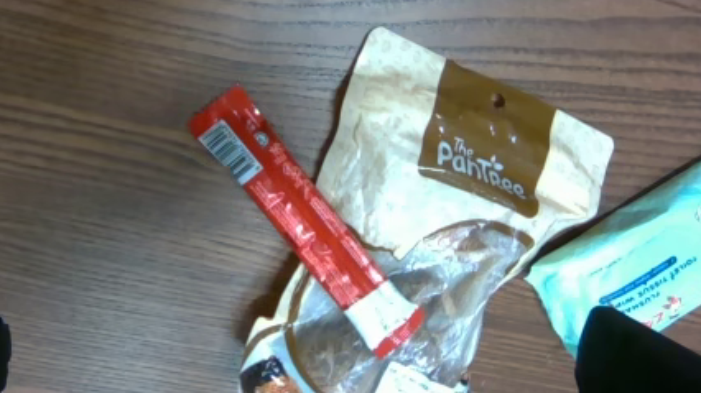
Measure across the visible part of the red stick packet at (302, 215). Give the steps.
True span ~ 15.6 cm
Edge pixels: (212, 104), (404, 340)
Apparent span = sqrt((404 - 212)**2 + (340 - 104)**2) = 304 px
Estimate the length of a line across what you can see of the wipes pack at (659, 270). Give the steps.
True span ~ 7.2 cm
Edge pixels: (622, 207), (684, 313)
Apparent span = sqrt((684 - 622)**2 + (313 - 207)**2) = 123 px
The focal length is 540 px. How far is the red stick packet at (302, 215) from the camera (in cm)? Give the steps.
Distance = focal length * true span / apparent span = 540 * 15.6 / 304 = 27.7 cm
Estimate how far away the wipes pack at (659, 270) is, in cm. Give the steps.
Distance = focal length * true span / apparent span = 540 * 7.2 / 123 = 31.6 cm
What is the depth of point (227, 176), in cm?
27.6
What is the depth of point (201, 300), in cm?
29.1
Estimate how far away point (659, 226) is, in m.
0.29
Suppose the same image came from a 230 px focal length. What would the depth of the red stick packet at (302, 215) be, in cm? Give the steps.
Distance = focal length * true span / apparent span = 230 * 15.6 / 304 = 11.8 cm
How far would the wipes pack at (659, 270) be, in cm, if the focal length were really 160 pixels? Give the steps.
Distance = focal length * true span / apparent span = 160 * 7.2 / 123 = 9.4 cm
